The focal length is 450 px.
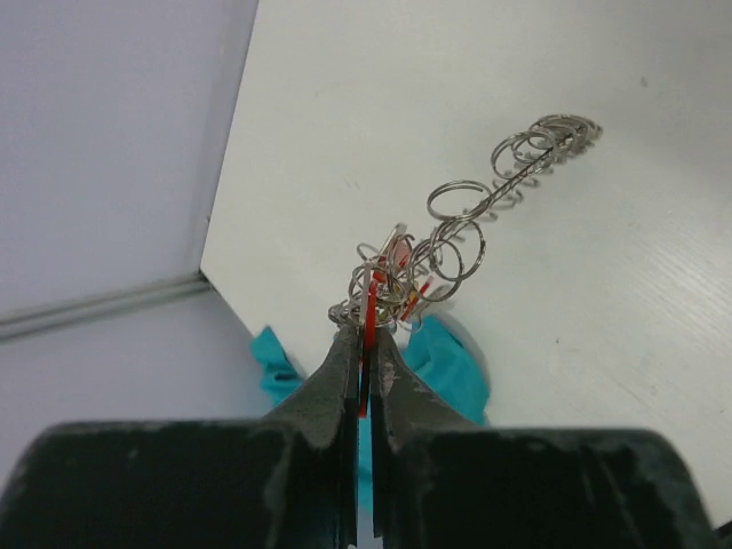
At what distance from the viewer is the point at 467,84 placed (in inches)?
15.81

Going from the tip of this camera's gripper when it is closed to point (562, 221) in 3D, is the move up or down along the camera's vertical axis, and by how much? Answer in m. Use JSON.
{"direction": "up", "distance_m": 0.063}

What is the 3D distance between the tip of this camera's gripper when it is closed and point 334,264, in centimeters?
42.1

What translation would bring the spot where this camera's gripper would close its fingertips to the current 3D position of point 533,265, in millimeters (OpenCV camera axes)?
(145, -26, 246)

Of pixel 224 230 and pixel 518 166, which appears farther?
pixel 224 230

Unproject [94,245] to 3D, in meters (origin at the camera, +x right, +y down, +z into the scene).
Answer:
(-0.406, -0.041, 0.644)

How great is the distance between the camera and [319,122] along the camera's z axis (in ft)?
1.75

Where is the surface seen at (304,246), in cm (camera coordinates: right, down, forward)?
(-9.1, -3.6, 59.7)

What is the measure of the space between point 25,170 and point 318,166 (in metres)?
0.34

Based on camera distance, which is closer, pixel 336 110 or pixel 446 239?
pixel 446 239

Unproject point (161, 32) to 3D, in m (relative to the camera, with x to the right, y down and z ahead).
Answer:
(-0.251, -0.287, 0.526)

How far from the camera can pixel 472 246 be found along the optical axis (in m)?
0.43

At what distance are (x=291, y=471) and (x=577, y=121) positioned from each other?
379mm

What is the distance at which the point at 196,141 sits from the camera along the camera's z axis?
0.65 meters

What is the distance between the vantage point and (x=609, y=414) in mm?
378

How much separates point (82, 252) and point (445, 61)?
0.56 m

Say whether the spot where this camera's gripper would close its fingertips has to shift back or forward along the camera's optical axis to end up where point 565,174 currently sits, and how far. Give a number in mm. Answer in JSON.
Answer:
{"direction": "forward", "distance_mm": 213}

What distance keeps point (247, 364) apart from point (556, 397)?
50.2 cm

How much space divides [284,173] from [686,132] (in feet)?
1.46

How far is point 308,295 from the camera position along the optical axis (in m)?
0.61

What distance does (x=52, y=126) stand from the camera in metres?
0.51

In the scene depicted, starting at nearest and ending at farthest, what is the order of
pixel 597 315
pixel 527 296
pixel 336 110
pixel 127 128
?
pixel 597 315 < pixel 527 296 < pixel 336 110 < pixel 127 128

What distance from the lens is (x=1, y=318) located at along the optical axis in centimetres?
61.6

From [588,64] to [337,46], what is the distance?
27.3 centimetres

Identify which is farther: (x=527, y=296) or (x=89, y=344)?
(x=89, y=344)

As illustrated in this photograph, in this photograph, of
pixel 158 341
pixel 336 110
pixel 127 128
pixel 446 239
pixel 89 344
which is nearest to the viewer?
pixel 446 239

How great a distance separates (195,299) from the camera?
81.0 centimetres
